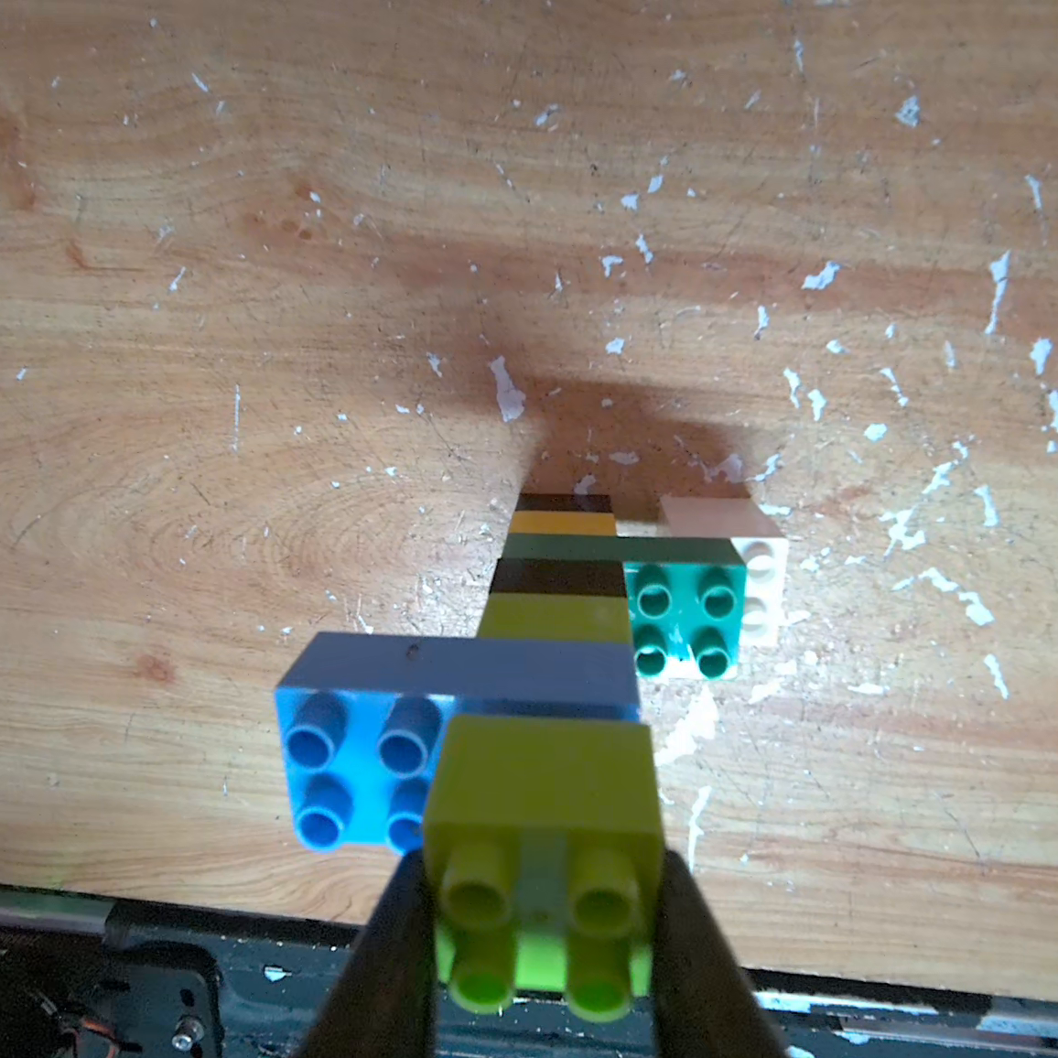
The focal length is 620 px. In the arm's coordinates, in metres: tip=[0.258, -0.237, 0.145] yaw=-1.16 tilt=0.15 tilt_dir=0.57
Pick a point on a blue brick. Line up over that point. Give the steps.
Blue brick: pixel (370, 696)
Where the gripper would land: (536, 879)
Gap right in the image: about -0.025 m
Gap up in the image: about 0.025 m
Image right, in the arm's axes = (cos(yaw), sin(yaw)) = (cos(-1.16), sin(-1.16)) = (0.399, -0.917)
Image up, in the arm's axes = (-sin(yaw), cos(yaw)) = (0.917, 0.399)
Move = gap right * image right + gap up * image up = -0.025 * (0.399, -0.917) + 0.025 * (0.917, 0.399) = (0.013, 0.033) m
New position = tip + move = (0.258, -0.237) + (0.013, 0.033) = (0.271, -0.204) m
Length of the move = sqrt(0.013^2 + 0.033^2) = 0.035 m
Lined up to begin with (within 0.02 m)? 0.035 >= 0.02, so no
